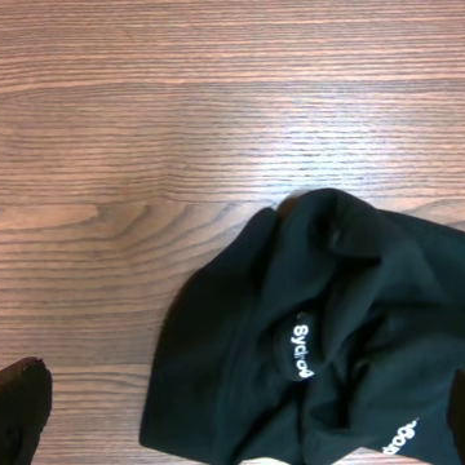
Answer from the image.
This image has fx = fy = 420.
Taken left-right from the claw, the small white logo near (407, 432) is located 4.6 inches to the right.
To reach the garment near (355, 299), the hand has to go right.
The garment lies ahead of the gripper tips, along the gripper axis, by 6.1 inches.
